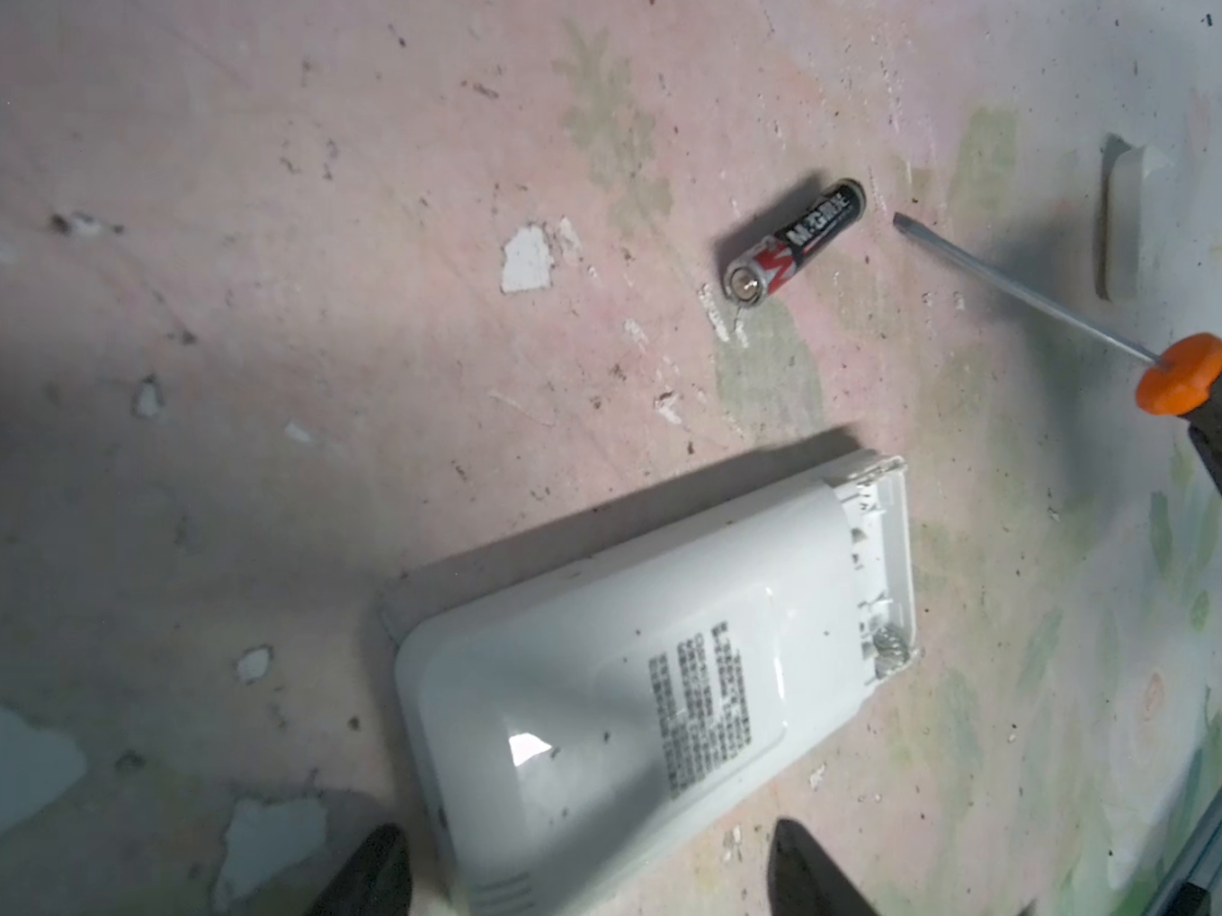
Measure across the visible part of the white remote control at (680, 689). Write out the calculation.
Actual size: about 5.2 cm
Endpoints: (623, 543), (727, 810)
Apparent size = sqrt((727 - 623)^2 + (810 - 543)^2) = 287 px
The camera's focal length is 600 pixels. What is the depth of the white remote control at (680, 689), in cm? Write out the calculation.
Depth = focal length * actual size / apparent size = 600 * 5.2 / 287 = 10.9 cm
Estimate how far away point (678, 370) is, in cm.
12.5
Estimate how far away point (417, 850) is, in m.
0.100
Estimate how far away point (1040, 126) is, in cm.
20.6
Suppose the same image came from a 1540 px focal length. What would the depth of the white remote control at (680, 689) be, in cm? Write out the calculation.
Depth = focal length * actual size / apparent size = 1540 * 5.2 / 287 = 27.9 cm
